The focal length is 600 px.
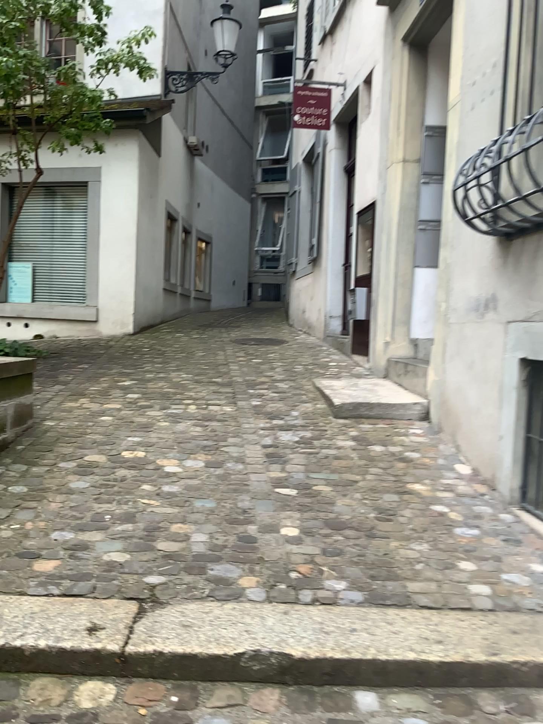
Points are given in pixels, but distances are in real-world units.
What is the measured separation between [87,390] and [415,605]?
307cm

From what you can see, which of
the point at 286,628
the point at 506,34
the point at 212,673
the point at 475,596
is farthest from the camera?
the point at 506,34

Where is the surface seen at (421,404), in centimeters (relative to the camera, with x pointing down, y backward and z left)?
(35, -418, -105)

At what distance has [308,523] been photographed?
2.68 metres

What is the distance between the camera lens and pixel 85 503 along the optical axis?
8.93 ft

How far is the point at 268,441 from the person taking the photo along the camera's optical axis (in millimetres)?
3662

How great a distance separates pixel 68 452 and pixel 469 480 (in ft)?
7.15

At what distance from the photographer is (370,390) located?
4.52 meters

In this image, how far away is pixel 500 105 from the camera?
10.5ft

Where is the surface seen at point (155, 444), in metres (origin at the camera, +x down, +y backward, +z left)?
(0.52, -3.48, 0.66)

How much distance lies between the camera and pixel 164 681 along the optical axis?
178 cm

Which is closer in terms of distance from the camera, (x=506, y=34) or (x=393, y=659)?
(x=393, y=659)

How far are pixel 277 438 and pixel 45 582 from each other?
1817 mm

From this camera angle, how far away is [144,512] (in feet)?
8.78

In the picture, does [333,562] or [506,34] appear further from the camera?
[506,34]

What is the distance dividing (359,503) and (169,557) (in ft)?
3.29

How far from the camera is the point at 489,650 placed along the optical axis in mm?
1911

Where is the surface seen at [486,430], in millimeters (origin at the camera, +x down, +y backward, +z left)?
(404, -3217, -1152)

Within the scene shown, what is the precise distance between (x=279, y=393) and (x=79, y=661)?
308 centimetres

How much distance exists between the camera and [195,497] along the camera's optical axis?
285 centimetres

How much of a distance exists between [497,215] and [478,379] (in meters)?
0.92

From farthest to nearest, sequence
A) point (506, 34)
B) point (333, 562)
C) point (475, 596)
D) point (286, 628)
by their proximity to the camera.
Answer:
point (506, 34), point (333, 562), point (475, 596), point (286, 628)

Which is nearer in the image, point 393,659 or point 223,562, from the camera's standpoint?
point 393,659
